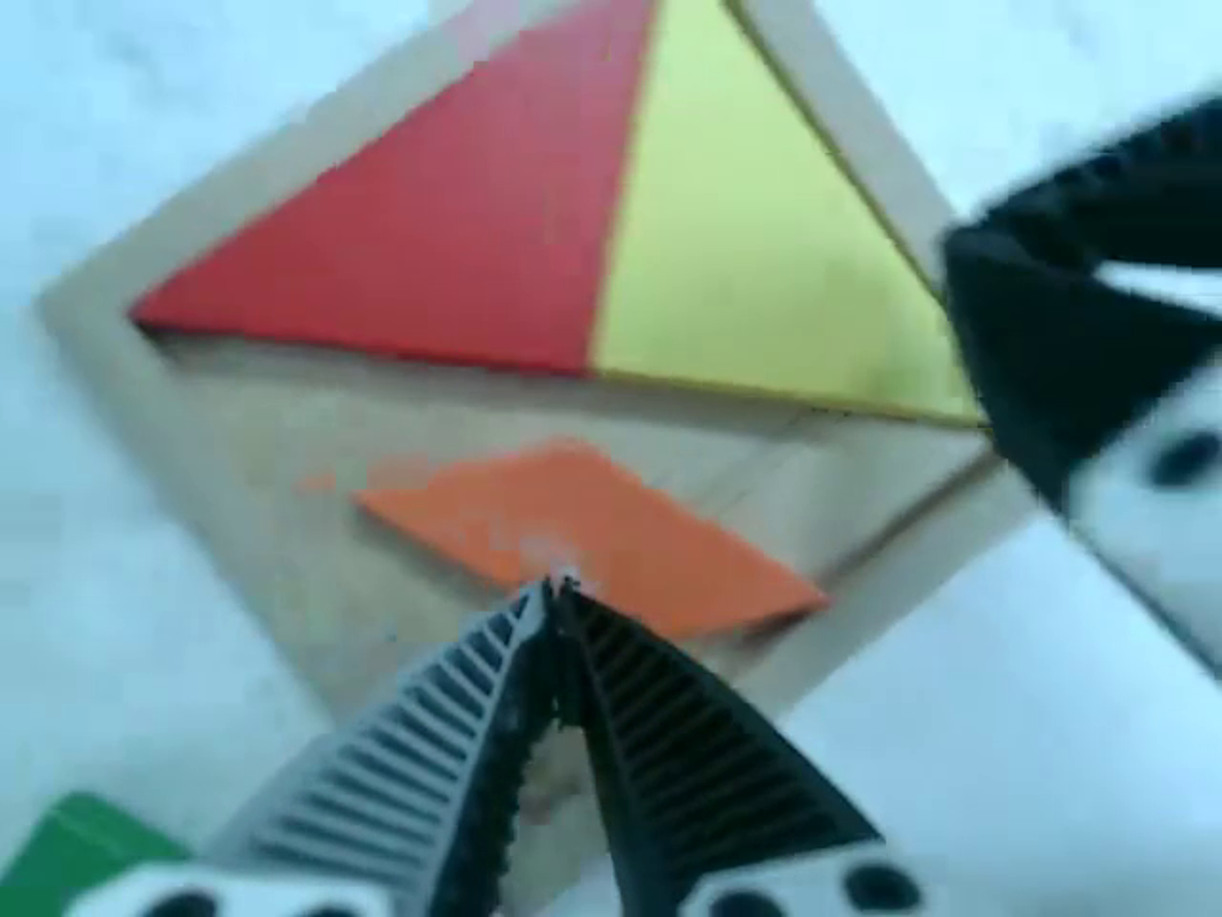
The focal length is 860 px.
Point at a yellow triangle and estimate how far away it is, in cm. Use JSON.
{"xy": [764, 247], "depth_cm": 13.4}
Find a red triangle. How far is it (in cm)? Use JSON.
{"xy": [438, 213], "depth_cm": 13.1}
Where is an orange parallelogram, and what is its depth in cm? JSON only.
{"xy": [592, 533], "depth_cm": 13.8}
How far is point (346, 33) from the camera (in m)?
0.14
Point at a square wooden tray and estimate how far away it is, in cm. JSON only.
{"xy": [153, 438], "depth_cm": 13.3}
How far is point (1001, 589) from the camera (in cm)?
14.3
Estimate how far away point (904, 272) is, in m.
0.14
